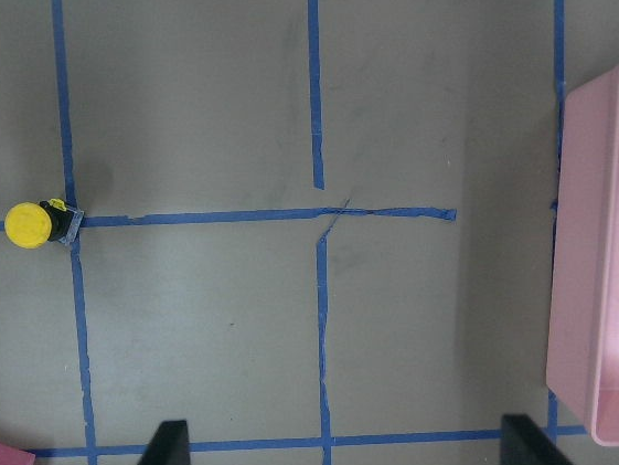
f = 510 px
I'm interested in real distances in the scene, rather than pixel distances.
Based on this photo, what's the distance between the point at (59, 272) and the point at (497, 167)?
=> 44.5 centimeters
Camera distance of the point at (579, 315)?
=> 45.5 centimeters
Estimate depth: the point at (499, 129).
=> 50.3 centimeters
How long would a straight line from the point at (15, 156) to the point at (175, 103) be?
=> 16.5 centimeters
Find the distance between the point at (15, 156) and the camera.
=> 49.4 centimeters
